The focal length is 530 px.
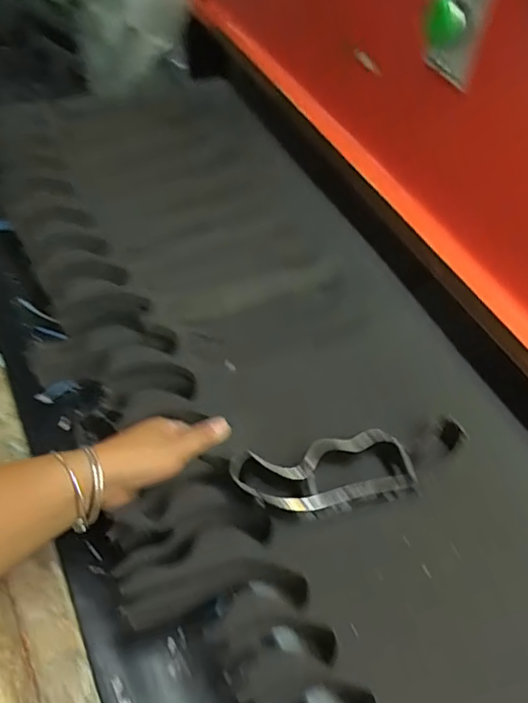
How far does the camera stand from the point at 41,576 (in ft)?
1.553

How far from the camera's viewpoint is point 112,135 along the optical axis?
2.765ft

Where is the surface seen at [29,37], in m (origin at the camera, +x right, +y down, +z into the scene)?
(-0.337, -0.436, 0.973)

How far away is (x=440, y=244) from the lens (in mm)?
601

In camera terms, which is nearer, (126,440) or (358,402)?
(126,440)

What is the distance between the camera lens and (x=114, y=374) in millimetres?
535

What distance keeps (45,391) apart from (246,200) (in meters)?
0.336

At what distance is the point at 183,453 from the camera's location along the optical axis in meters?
0.472

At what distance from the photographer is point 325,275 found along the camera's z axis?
616 mm

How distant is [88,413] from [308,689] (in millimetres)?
394

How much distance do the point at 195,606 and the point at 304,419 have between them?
247 millimetres

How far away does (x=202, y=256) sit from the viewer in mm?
670

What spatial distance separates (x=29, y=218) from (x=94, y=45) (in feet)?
1.351

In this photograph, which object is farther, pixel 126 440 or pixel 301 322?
pixel 301 322

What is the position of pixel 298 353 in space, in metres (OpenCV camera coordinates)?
(0.040, 0.013, 0.565)

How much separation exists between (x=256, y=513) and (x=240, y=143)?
55.5 cm

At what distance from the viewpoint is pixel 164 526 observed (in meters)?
0.444

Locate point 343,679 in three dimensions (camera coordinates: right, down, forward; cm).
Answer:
(5.9, 24.8, 34.6)

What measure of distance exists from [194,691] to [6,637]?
0.157 meters

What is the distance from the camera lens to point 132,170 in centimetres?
74.2

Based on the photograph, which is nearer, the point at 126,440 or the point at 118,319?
the point at 126,440
